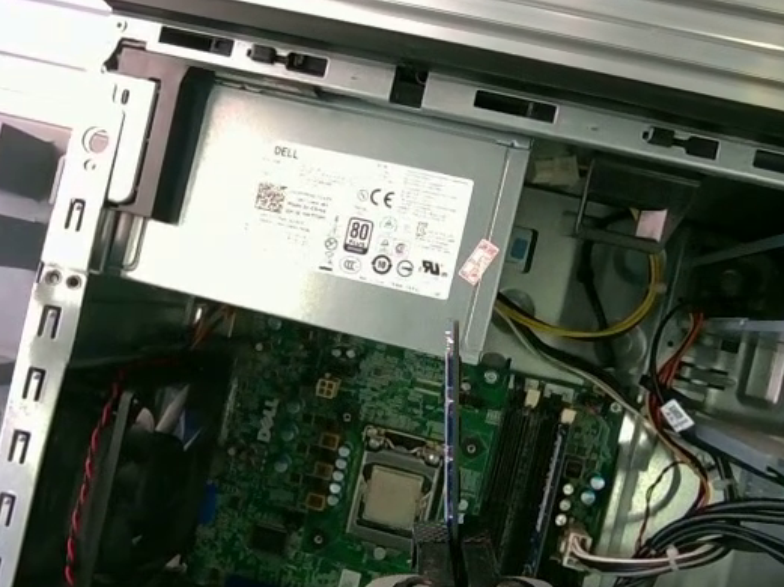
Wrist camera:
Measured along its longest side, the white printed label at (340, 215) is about 3.0 in.
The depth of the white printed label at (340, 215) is 8.3 in.
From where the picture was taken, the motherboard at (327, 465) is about 13.7 in away.
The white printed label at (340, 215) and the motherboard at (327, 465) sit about 7.4 in from each other.
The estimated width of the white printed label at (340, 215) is 1.7 in.
